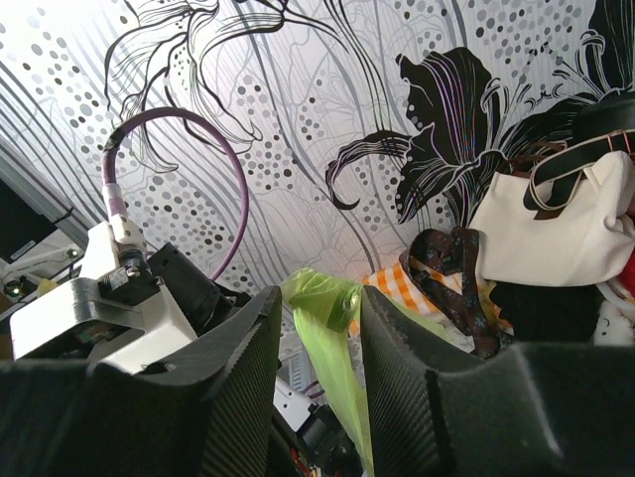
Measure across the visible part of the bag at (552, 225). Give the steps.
Real size ≈ 21.3 cm
Edges: (552, 156), (552, 285)
Size in the image = 285 − 156 = 129 px
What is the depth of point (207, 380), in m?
0.061
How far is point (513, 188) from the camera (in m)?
0.726
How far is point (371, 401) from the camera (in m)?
0.116
